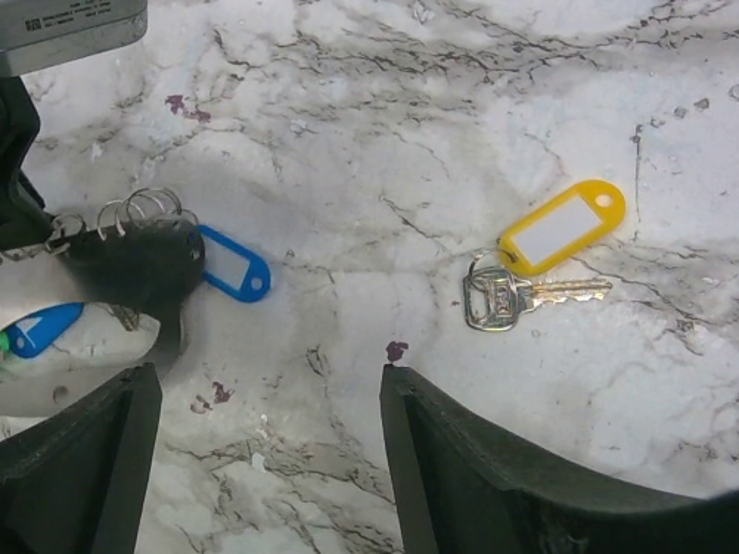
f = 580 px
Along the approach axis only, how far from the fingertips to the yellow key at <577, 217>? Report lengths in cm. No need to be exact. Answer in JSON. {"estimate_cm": 8}
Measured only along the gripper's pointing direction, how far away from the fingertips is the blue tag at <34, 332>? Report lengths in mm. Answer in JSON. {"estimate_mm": 91}
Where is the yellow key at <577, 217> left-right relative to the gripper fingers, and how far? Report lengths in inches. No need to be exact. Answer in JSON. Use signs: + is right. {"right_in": 5}
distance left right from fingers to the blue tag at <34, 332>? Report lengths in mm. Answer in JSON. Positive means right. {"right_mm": -117}
